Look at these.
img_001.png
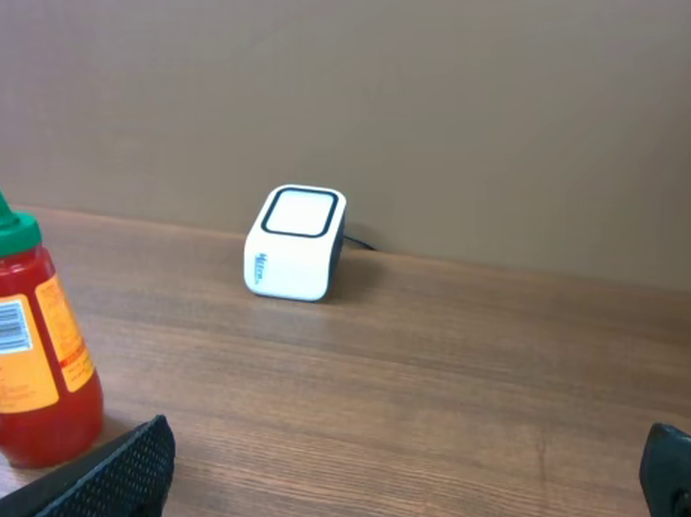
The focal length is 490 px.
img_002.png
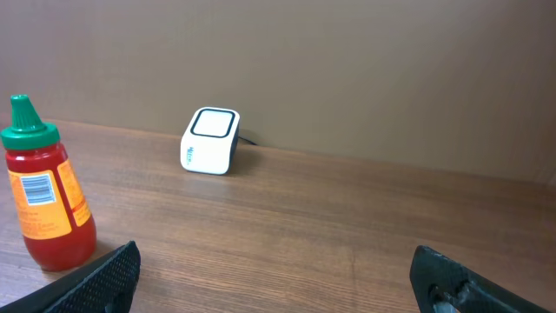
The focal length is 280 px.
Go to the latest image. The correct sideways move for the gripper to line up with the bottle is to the left.
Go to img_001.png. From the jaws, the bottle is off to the left as seen in the photo.
